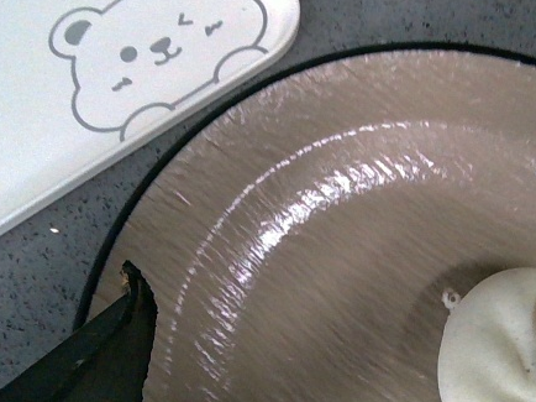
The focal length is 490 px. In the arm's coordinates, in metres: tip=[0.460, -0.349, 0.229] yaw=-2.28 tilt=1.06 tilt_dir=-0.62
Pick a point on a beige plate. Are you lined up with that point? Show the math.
Beige plate: pixel (300, 239)
Going straight down, the gripper lands at: (363, 376)
Gap right in the picture ≈ -0.021 m
Gap up in the picture ≈ 0.048 m
Picture right, in the arm's axes = (cos(yaw), sin(yaw)) = (cos(-2.28), sin(-2.28)) = (-0.651, -0.759)
Picture up, in the arm's axes = (-sin(yaw), cos(yaw)) = (0.759, -0.651)
Move = gap right × picture right + gap up × picture up = -0.021 × (-0.651, -0.759) + 0.048 × (0.759, -0.651) = (0.050, -0.015) m
New position = tip + move = (0.460, -0.349) + (0.050, -0.015) = (0.510, -0.364) m
Length of the move = √(0.050² + (-0.015)²) = 0.052 m
Lined up (within 0.02 m)? 0.052 ≥ 0.02, so no
